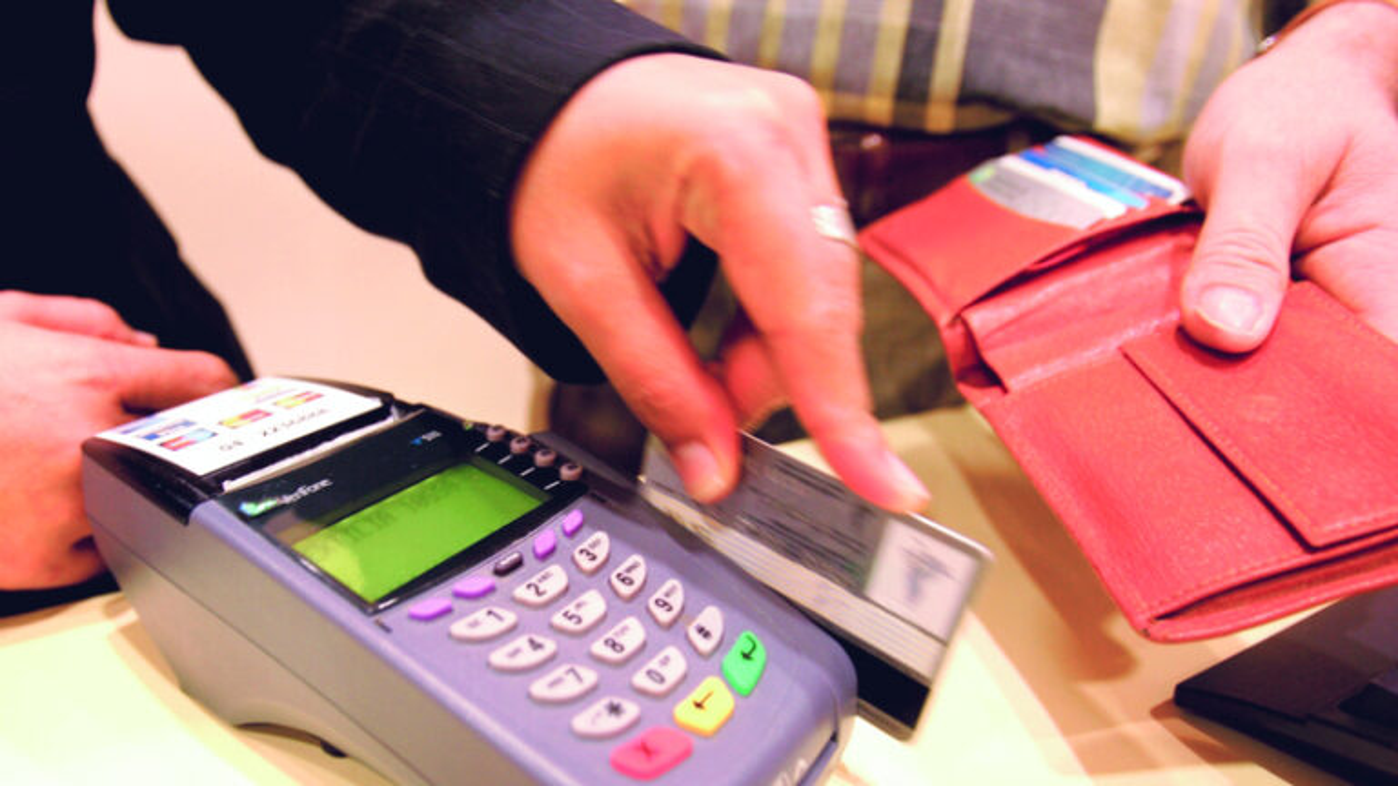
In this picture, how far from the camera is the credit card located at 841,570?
23.8 cm
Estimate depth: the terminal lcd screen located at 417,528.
25.3 cm
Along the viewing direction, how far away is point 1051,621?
31.0 cm
